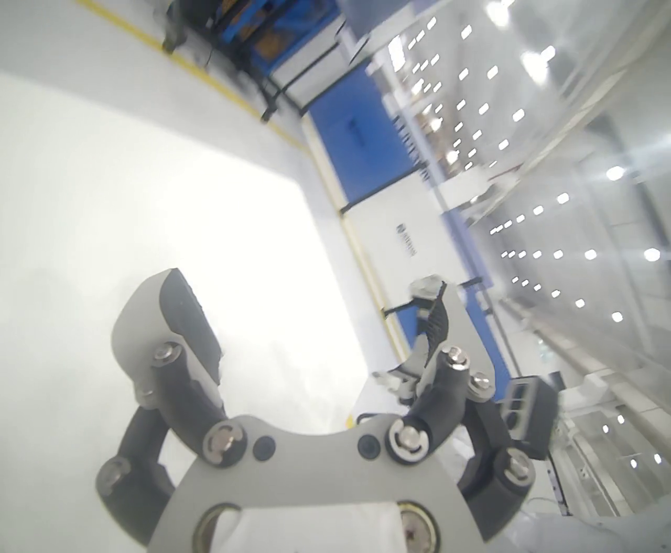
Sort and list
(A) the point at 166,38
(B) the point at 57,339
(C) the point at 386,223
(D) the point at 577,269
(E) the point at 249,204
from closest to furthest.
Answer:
(B) the point at 57,339 → (E) the point at 249,204 → (A) the point at 166,38 → (C) the point at 386,223 → (D) the point at 577,269

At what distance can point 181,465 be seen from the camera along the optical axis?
23.1 cm

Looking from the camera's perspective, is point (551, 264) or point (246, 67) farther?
point (551, 264)

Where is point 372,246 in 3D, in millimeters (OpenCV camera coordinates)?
(597, -375, 3201)

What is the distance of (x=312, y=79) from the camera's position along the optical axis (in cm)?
294.6

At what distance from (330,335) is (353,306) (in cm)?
200.1

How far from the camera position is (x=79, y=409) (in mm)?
184

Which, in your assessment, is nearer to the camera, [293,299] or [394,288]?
[293,299]

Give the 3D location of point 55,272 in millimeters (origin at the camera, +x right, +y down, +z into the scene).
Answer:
(-234, -3, 201)

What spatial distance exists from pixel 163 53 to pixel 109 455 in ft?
7.174

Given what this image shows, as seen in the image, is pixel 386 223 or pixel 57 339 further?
pixel 386 223

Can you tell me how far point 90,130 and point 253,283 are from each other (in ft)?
0.924

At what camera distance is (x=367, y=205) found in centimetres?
314.6

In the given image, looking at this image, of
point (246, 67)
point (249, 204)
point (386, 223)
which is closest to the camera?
point (249, 204)

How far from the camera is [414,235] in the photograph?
115.91 inches

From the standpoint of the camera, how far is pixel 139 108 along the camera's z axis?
116.4cm

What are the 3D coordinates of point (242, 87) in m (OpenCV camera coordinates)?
(-0.779, -1.758, 2.251)

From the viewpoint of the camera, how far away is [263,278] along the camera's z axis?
1.483 ft

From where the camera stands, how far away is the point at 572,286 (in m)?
5.045

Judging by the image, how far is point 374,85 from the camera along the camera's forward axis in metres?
2.967

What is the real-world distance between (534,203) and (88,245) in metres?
6.833

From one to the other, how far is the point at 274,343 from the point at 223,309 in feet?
0.364

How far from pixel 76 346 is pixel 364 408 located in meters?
2.070
